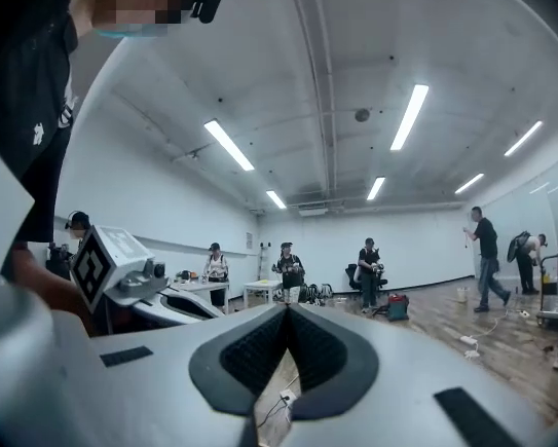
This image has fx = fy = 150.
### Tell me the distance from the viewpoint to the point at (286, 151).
~3.15 m

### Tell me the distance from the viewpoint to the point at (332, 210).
~4.78 m

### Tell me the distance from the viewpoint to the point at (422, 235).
~3.87 m

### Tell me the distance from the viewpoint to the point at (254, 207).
~5.35 m

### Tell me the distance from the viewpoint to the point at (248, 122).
~2.37 m

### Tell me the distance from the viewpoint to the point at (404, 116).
~1.41 m

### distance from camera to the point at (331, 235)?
~4.99 m

